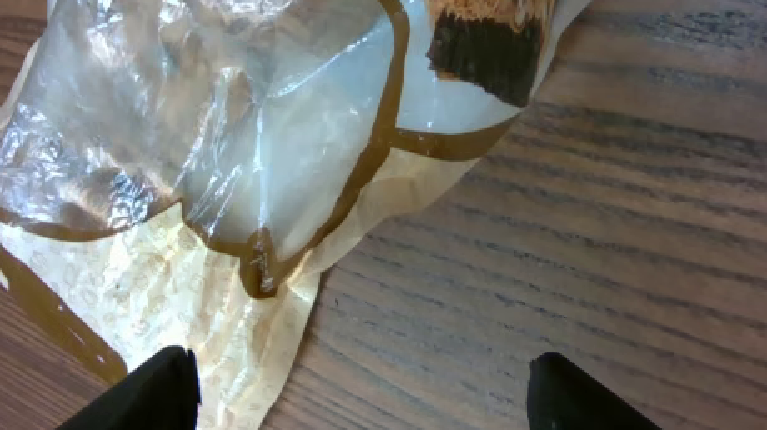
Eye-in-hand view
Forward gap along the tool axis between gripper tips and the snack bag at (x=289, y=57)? 6 centimeters
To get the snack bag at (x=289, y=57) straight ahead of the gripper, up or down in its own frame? up
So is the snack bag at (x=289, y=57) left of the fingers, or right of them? left
